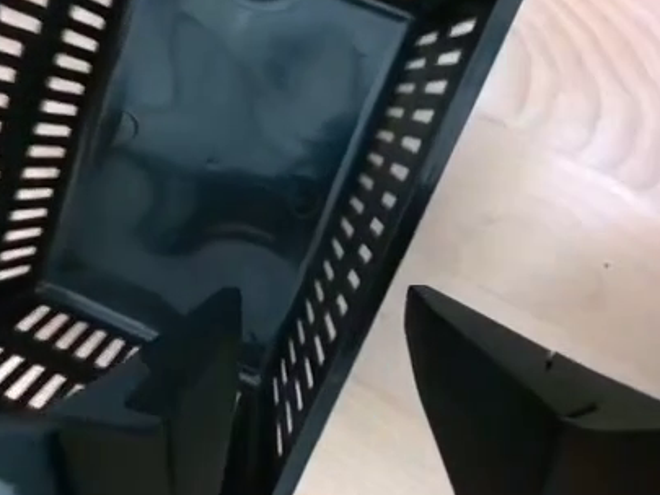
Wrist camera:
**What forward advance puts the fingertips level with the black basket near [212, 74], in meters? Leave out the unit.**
0.069

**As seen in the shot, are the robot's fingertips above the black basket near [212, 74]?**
no

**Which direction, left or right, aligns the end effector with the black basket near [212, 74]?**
left

